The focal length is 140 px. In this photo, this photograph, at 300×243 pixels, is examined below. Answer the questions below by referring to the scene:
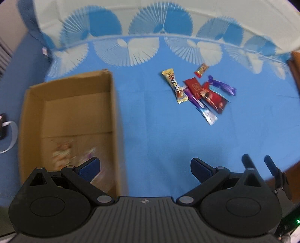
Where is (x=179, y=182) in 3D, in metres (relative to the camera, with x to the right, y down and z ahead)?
(0.095, 0.167, 0.376)

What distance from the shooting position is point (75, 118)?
15.23 inches

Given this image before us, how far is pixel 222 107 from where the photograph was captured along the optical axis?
44.2 centimetres

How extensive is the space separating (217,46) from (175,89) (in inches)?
14.00

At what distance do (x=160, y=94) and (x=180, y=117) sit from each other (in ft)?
0.327

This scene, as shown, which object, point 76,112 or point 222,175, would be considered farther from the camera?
point 76,112

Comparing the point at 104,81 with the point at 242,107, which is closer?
the point at 104,81

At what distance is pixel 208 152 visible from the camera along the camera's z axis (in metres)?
0.403

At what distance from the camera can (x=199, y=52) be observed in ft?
1.632

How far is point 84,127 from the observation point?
38.2 cm

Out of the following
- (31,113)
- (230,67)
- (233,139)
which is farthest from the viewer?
(230,67)

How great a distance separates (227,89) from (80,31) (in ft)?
1.992

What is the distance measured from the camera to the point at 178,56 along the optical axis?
48.6cm

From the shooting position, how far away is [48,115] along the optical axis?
380 millimetres

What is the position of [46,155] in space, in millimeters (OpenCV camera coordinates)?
(-314, 95, 350)

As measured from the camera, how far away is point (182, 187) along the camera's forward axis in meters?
0.372

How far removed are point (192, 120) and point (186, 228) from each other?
413 mm
